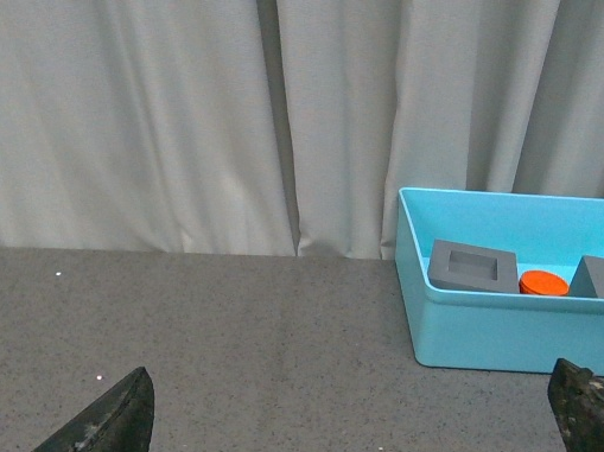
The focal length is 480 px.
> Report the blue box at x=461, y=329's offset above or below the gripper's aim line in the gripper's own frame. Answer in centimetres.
down 18.8 centimetres
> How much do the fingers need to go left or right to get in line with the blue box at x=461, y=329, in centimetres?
right 14.3 centimetres
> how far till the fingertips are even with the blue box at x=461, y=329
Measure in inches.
11.5 inches
